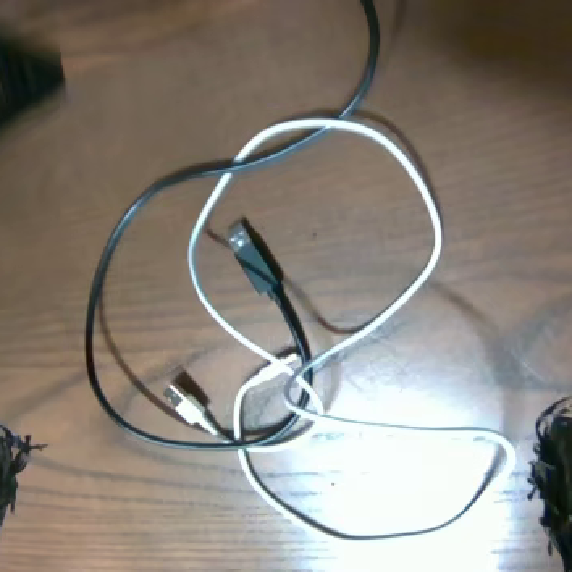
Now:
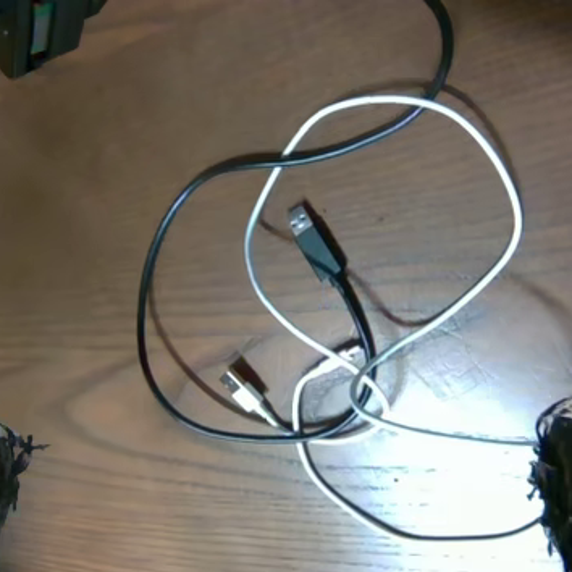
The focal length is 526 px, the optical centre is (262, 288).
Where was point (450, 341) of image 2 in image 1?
[379, 348]
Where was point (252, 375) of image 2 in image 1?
[195, 388]
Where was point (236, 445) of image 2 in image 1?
[182, 455]
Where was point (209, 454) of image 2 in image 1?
[154, 468]
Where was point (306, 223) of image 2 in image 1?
[244, 240]
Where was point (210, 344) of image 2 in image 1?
[156, 358]
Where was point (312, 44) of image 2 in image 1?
[250, 76]
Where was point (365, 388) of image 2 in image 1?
[304, 394]
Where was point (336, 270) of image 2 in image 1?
[275, 283]
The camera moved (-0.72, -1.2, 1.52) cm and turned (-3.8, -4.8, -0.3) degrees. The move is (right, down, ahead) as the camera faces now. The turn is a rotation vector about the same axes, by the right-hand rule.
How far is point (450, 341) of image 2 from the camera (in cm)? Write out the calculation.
In image 1: (379, 348)
Lens distortion: small
Corrected for the turn = (379, 348) rotated by (3.8, 4.8, 0.3) degrees = (425, 315)
Parallax in y = 315 − 341 = -26 px
Pixels from centre = 315 − 288 = 27 px
Depth = (focal length × move down − pixels from centre × move ahead) / parallax = (526 × (-1.2) − 27 × 1.52) / (-26) = (-631.2 − 41.04) / (-26) = -672.24 / (-26) = 25.9 cm
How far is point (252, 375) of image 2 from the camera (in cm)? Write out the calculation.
In image 1: (195, 388)
Lens distortion: small
Corrected for the turn = (195, 388) rotated by (3.8, 4.8, 0.3) degrees = (239, 351)
Parallax in y = 351 − 375 = -24 px
Pixels from centre = 351 − 288 = 63 px
Depth = (focal length × move down − pixels from centre × move ahead) / parallax = (526 × (-1.2) − 63 × 1.52) / (-24) = (-631.2 − 95.76) / (-24) = -726.96 / (-24) = 30.3 cm
